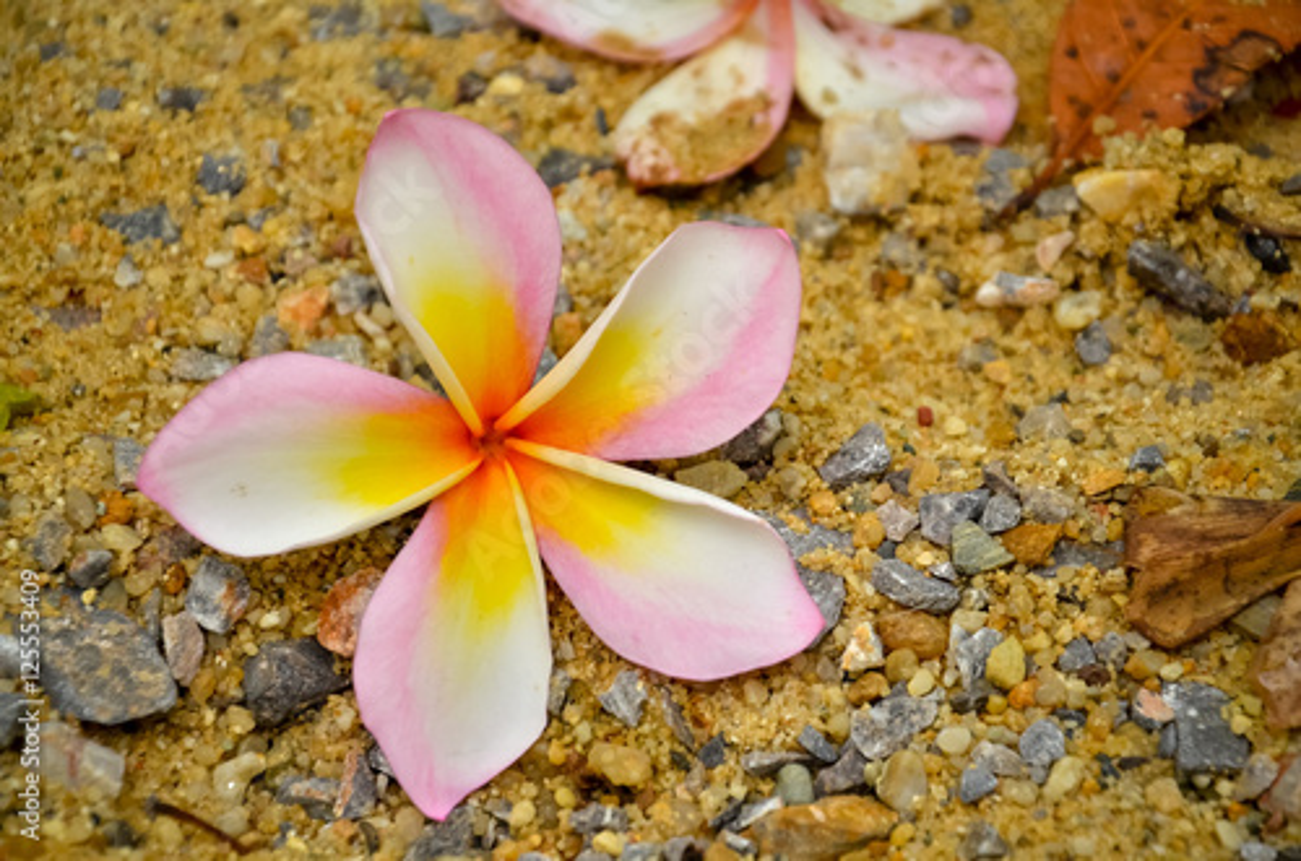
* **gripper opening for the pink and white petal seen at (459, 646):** 19 mm.
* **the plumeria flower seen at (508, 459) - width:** 62 mm.
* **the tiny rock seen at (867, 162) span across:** 12 mm.
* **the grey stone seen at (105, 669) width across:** 11 mm.
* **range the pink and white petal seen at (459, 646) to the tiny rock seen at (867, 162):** 86 mm.
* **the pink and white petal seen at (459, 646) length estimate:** 36 mm.
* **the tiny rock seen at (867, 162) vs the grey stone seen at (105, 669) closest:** The grey stone.
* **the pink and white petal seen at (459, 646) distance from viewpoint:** 180 mm.
